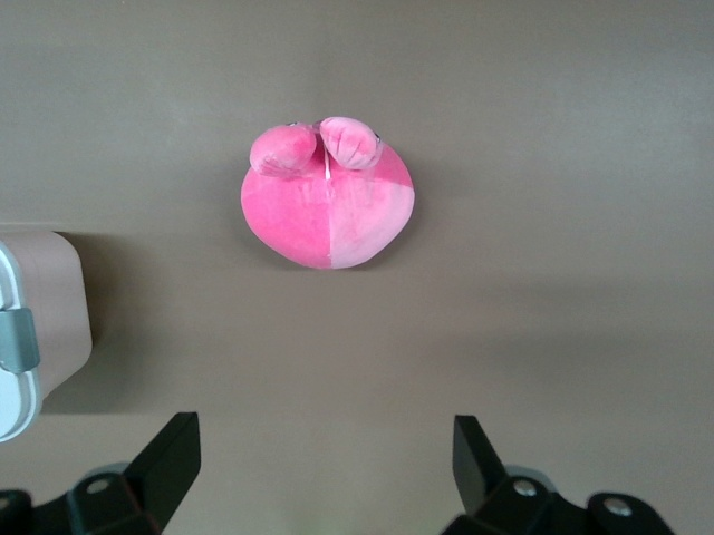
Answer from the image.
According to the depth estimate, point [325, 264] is 45.5 centimetres from the camera.
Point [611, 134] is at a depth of 51.9 centimetres.
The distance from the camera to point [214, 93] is 52.0 centimetres.
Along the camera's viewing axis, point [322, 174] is 39.3 centimetres out.
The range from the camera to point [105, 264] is 56.8 centimetres.
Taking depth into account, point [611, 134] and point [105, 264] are 66.3 centimetres apart.
